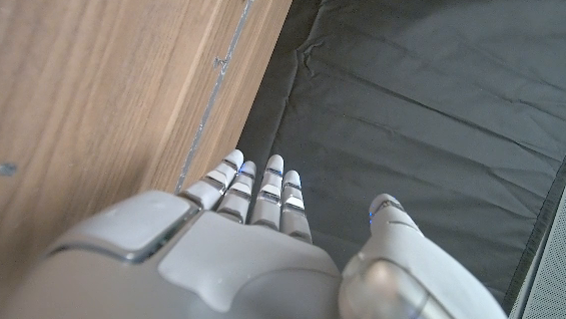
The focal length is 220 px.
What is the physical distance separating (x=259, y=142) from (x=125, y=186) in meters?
0.381

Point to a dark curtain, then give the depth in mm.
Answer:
(430, 97), 578 mm

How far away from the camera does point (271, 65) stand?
1.887 feet

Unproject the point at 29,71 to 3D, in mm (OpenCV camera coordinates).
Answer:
(-113, -36, 103)

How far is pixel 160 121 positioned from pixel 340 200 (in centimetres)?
45.8

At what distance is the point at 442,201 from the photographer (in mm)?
575

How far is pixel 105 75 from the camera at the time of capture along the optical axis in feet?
0.462

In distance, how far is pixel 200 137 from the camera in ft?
1.062

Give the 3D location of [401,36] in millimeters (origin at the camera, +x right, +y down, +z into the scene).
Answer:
(297, -283, 580)

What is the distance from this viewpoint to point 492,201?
57.8 centimetres

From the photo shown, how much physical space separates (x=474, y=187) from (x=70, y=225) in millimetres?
774

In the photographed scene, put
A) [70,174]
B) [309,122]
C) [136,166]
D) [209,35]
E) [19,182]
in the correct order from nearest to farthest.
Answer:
[19,182] < [70,174] < [136,166] < [209,35] < [309,122]

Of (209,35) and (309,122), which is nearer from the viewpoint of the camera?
(209,35)

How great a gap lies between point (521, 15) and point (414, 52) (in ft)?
0.932

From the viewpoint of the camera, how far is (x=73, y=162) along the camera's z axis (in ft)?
0.454

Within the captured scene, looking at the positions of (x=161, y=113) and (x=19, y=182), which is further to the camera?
(x=161, y=113)

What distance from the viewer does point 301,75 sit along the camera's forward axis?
574mm

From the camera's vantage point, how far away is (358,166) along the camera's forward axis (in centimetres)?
57.0
